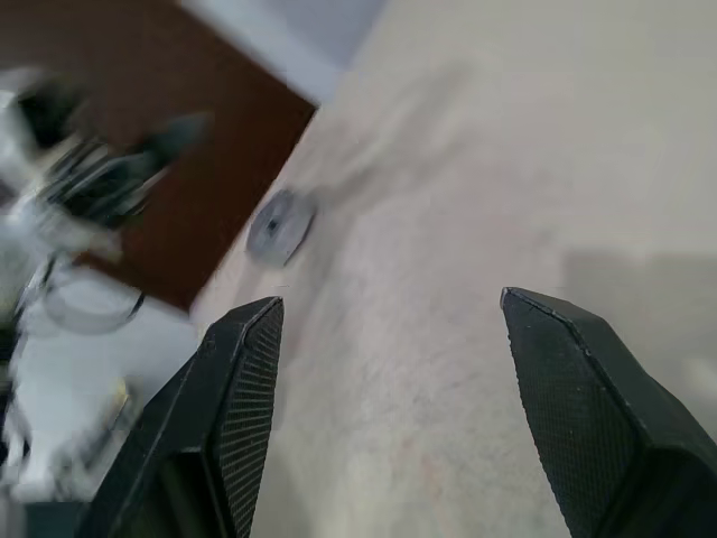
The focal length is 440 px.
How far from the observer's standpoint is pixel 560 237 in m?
0.197

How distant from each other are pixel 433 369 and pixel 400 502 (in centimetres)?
6.3

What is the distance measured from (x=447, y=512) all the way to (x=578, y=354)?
5.39 inches

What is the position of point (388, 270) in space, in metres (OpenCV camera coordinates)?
(0.024, 0.001, 0.300)

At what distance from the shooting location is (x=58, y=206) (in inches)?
10.95

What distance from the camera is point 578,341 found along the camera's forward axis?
0.072 metres

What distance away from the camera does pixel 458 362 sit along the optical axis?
0.691ft

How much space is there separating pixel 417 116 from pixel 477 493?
0.298 m

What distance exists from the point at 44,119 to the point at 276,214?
0.859 feet

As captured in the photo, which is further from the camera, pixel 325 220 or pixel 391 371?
pixel 325 220

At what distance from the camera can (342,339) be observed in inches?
11.89

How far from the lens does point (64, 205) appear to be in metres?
0.279

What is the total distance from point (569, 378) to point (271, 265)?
16.80 inches

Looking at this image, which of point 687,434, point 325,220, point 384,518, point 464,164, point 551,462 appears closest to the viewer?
point 687,434

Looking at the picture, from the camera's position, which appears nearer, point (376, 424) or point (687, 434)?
point (687, 434)

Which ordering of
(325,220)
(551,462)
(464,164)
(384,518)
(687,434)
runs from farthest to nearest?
(325,220)
(464,164)
(384,518)
(551,462)
(687,434)

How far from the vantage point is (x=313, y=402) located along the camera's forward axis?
293 mm

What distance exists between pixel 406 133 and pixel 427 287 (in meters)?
0.173

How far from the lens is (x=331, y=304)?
34.0 centimetres

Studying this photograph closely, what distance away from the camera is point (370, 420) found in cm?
24.1

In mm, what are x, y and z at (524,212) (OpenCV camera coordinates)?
(86, -28, 221)

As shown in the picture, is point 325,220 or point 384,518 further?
point 325,220

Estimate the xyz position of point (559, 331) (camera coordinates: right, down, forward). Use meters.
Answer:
(0.036, 0.011, 0.077)
